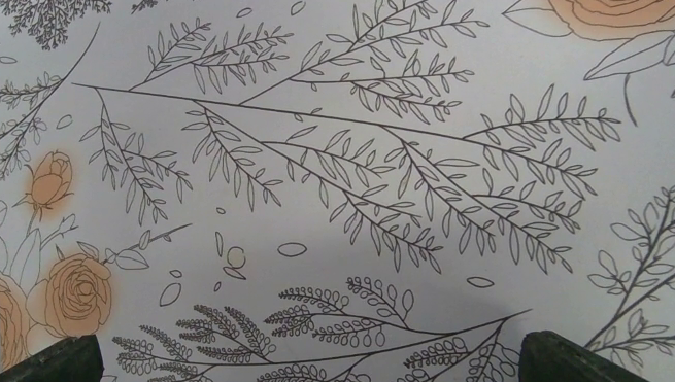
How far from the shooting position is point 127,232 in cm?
13.1

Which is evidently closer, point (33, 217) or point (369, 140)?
point (369, 140)

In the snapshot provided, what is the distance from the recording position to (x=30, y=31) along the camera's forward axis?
0.152 meters

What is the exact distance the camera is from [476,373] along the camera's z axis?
0.104m

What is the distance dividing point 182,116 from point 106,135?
28 millimetres

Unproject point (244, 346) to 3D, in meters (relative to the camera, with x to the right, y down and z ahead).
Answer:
(-0.025, 0.042, 0.118)

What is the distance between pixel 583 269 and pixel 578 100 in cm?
3.9

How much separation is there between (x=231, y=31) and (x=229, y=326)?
8.6 centimetres

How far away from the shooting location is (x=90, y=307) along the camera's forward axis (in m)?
0.130

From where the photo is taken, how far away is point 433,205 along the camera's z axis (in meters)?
0.112

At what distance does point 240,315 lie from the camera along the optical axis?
0.119 meters

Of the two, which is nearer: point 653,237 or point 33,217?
point 653,237

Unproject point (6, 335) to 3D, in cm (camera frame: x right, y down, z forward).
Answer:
(-10.9, 4.7, 13.6)

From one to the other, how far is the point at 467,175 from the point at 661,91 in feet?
0.145

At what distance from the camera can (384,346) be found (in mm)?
110

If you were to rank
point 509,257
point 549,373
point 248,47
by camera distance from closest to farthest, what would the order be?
point 549,373 < point 509,257 < point 248,47

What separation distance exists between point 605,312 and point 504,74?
0.191 ft

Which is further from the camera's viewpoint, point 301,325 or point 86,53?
point 86,53

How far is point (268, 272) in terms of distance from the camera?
11.9cm

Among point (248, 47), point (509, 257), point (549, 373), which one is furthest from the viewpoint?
point (248, 47)

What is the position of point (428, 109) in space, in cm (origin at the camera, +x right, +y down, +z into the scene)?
(2.3, -2.0, 11.5)

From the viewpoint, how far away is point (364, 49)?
0.121 meters

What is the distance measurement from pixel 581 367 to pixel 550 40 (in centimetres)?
7.4
